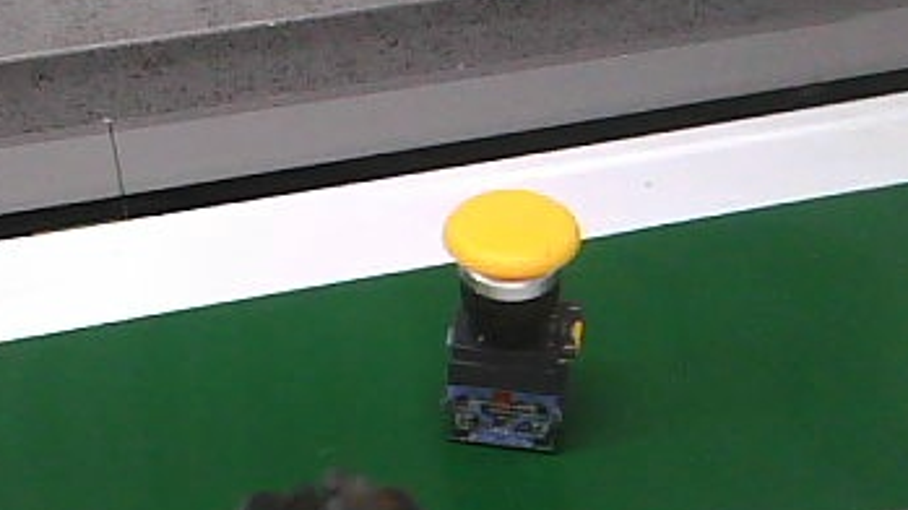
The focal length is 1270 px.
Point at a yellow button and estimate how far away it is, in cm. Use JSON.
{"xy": [508, 235], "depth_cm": 35.1}
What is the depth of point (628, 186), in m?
0.617
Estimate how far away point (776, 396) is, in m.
0.401
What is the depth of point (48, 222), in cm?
62.9
